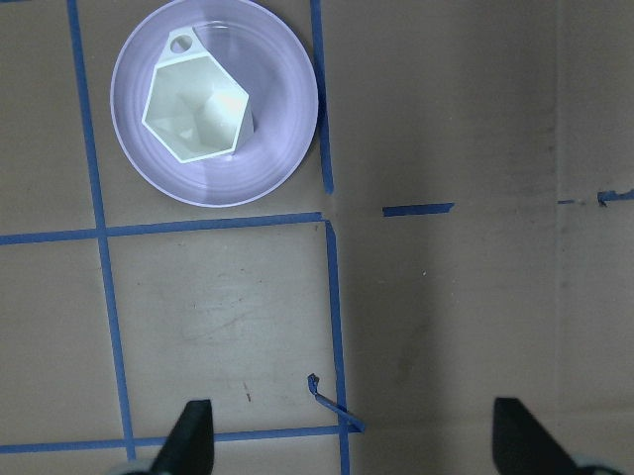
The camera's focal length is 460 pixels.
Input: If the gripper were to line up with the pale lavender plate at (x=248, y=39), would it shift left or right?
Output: Easy: left.
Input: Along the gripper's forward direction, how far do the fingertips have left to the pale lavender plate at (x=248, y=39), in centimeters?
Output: The pale lavender plate at (x=248, y=39): 31.2 cm.
